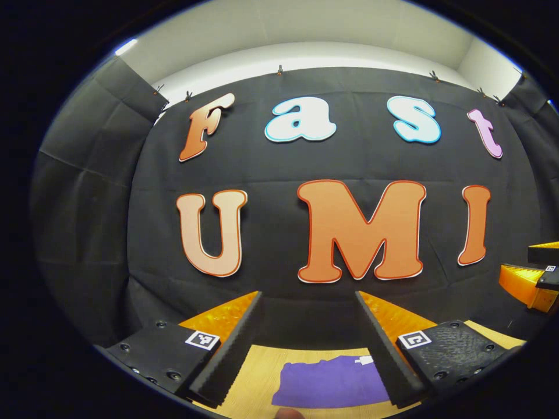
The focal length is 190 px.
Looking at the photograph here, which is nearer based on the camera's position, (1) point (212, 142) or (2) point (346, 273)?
(2) point (346, 273)

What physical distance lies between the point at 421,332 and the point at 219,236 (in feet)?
1.921

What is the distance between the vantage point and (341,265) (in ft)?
1.503

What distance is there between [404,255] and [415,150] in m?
0.357

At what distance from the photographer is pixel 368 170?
0.467m

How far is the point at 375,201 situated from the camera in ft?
1.460

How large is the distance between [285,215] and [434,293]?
55.8 cm

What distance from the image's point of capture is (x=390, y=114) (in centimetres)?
46.5

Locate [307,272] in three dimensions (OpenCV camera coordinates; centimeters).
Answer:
(7.4, 19.6, 48.3)

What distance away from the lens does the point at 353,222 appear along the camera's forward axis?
454 mm

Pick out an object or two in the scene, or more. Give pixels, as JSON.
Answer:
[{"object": "purple garment", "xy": [330, 384]}]

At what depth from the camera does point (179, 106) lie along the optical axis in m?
0.802

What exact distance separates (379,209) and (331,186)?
5.78 inches

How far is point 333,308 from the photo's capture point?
0.464 m

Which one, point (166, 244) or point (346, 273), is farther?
point (166, 244)

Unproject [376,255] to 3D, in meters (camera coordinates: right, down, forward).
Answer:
(0.252, 0.139, 0.428)

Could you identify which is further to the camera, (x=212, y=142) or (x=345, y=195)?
(x=212, y=142)

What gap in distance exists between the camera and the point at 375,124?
0.479 m
